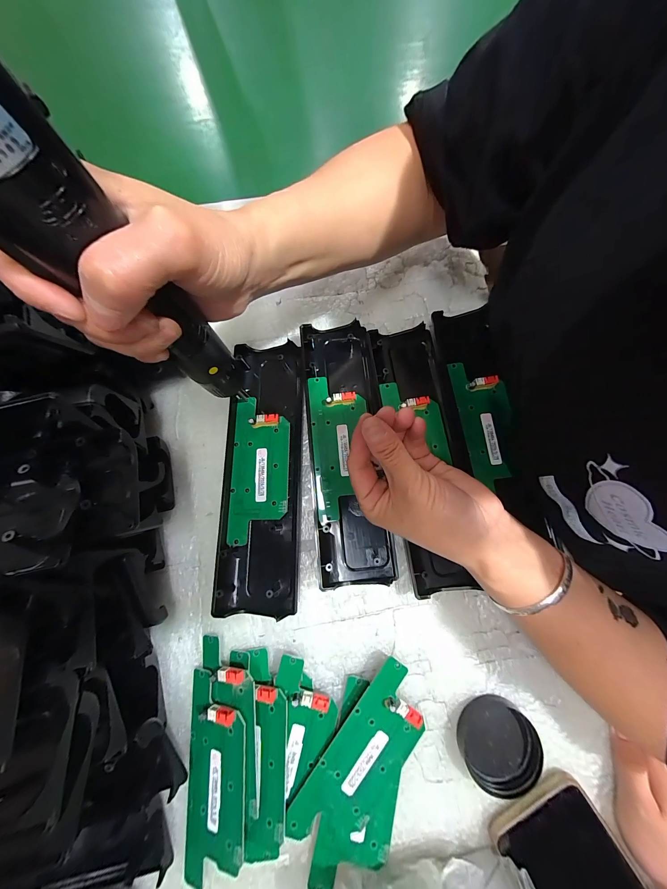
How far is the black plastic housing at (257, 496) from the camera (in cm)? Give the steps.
Edge pixels: (269, 349), (255, 615)
Actual size ≈ 25.1 cm
Size in the image = √((269 − 255)² + (615 − 349)²) = 266 px
Focal length ≈ 290 px
Depth = focal length × actual size / size in the image = 290 × 25.1 / 266 = 27.4 cm
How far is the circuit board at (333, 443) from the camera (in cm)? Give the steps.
Edge pixels: (325, 376), (336, 521)
Actual size ≈ 13.8 cm
Size in the image = √((336 − 325)² + (521 − 376)²) = 145 px
Depth = focal length × actual size / size in the image = 290 × 13.8 / 145 = 27.6 cm
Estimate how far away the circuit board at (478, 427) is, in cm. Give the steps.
Edge pixels: (461, 363), (493, 492)
Actual size ≈ 12.7 cm
Size in the image = √((493 − 461)² + (492 − 363)²) = 133 px
Depth = focal length × actual size / size in the image = 290 × 12.7 / 133 = 27.7 cm
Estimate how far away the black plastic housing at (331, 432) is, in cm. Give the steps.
Edge pixels: (336, 328), (359, 585)
Actual size ≈ 24.6 cm
Size in the image = √((359 − 336)² + (585 − 328)²) = 258 px
Depth = focal length × actual size / size in the image = 290 × 24.6 / 258 = 27.7 cm
